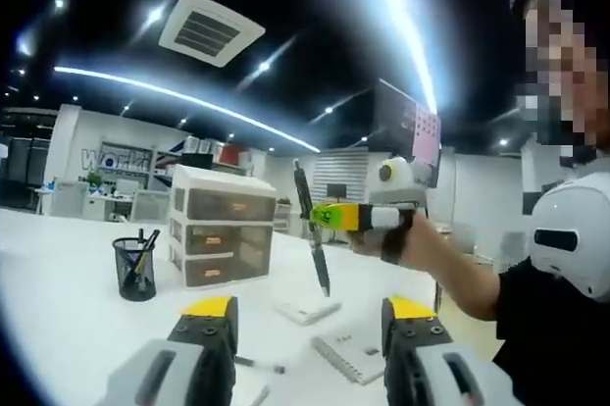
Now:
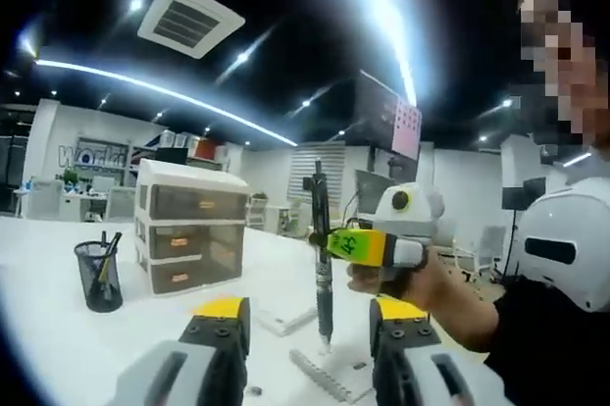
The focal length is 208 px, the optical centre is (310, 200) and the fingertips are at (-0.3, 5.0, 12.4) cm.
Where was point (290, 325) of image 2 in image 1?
[312, 316]
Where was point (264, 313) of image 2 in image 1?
[287, 306]
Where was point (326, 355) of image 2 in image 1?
[343, 342]
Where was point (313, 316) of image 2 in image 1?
[333, 308]
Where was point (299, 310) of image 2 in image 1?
[321, 304]
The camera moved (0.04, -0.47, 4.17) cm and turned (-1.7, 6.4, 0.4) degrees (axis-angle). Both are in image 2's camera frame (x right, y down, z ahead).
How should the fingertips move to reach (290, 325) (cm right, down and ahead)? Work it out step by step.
Same point in image 1: (312, 316)
Lens distortion: too large to triangulate
Estimated depth ≈ 27.8 cm
Right of the camera ≈ -3.0 cm
Down from the camera ≈ 19.1 cm
From the fingertips = (right, down, depth) - fingertips = (-3.0, 19.1, 27.8) - (-0.3, 5.0, 12.4) = (-2.7, 14.1, 15.4) cm
Is that point where the fingertips would close? no
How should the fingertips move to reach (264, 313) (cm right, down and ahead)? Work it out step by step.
Same point in image 1: (287, 306)
Lens distortion: too large to triangulate
Estimated depth ≈ 30.8 cm
Right of the camera ≈ -7.8 cm
Down from the camera ≈ 19.0 cm
From the fingertips = (right, down, depth) - fingertips = (-7.8, 19.0, 30.8) - (-0.3, 5.0, 12.4) = (-7.5, 14.0, 18.4) cm
Is that point where the fingertips would close? no
